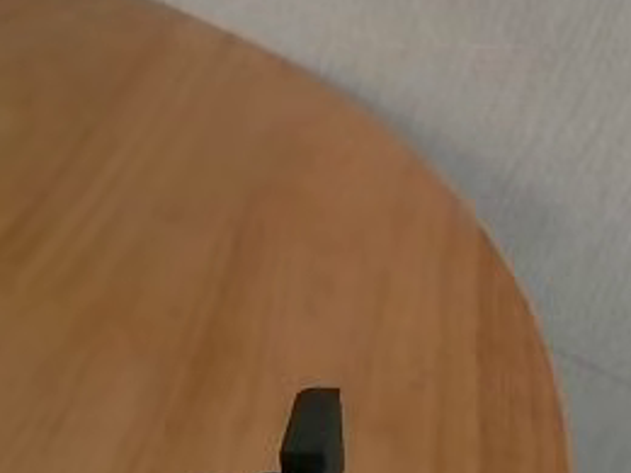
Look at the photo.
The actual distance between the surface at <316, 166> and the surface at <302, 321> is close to 4.9 inches.
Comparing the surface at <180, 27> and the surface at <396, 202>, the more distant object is the surface at <180, 27>.
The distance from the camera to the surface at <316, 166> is 19.7 inches.
